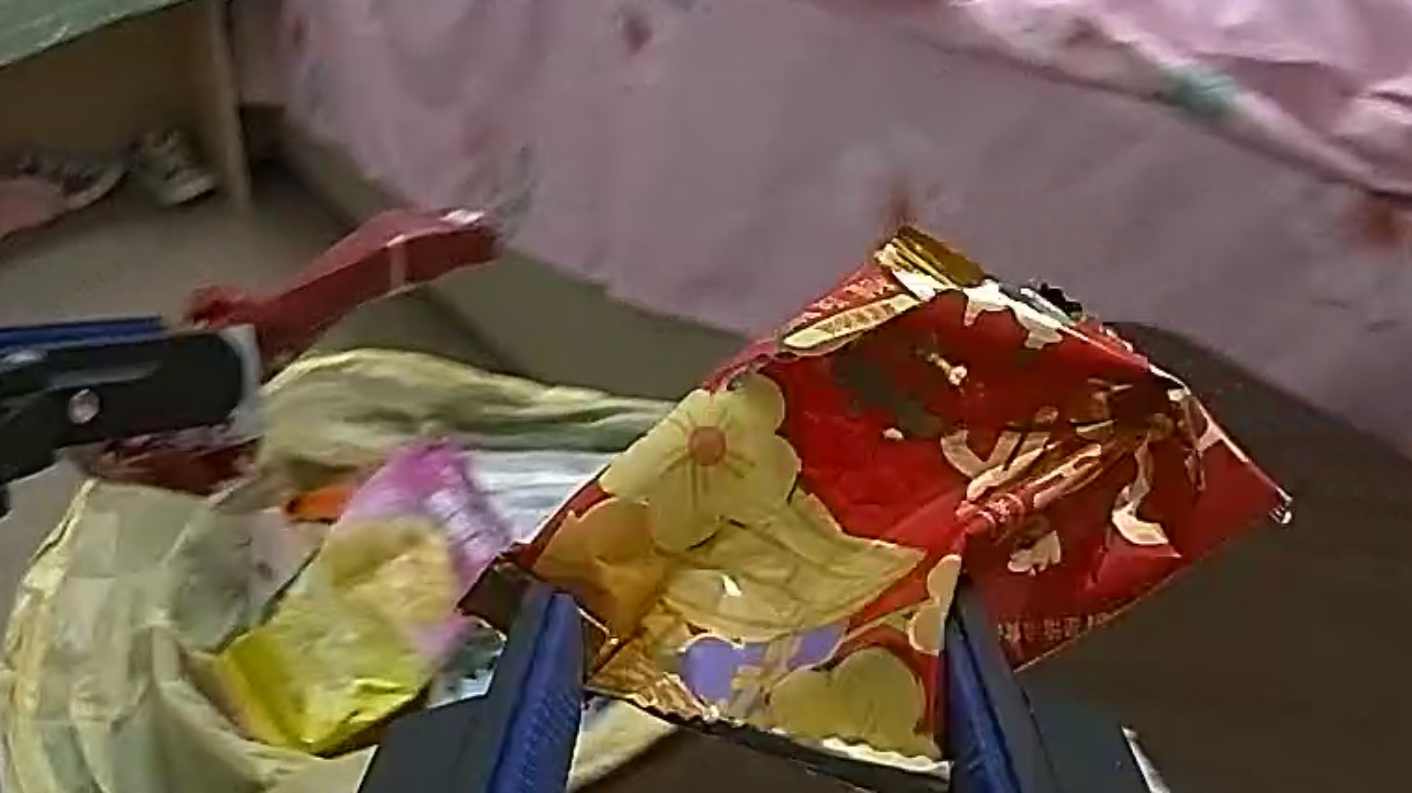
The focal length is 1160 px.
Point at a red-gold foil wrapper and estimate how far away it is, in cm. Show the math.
Pixel: (895, 496)
Endpoints: (647, 707), (1130, 345)
Apparent span = sqrt((1130 - 647)^2 + (707 - 345)^2) = 604 px
Actual span ≈ 6.8 cm
Depth = focal length * actual span / apparent span = 1160 * 6.8 / 604 = 13.1 cm
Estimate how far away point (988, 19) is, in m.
0.629
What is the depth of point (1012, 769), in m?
0.087
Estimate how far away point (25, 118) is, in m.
1.650
